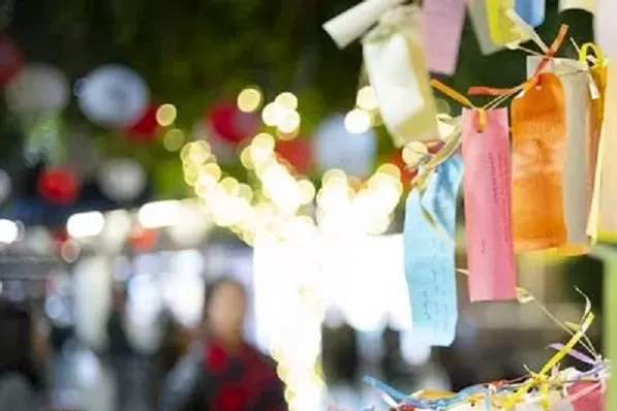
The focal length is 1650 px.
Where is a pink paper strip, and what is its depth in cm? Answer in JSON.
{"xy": [489, 207], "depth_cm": 124.7}
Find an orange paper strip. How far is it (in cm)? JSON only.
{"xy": [537, 164], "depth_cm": 122.6}
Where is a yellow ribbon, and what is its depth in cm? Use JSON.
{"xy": [544, 370], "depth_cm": 132.4}
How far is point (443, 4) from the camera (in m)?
1.22
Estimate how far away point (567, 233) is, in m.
1.22
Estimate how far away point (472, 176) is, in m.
1.25
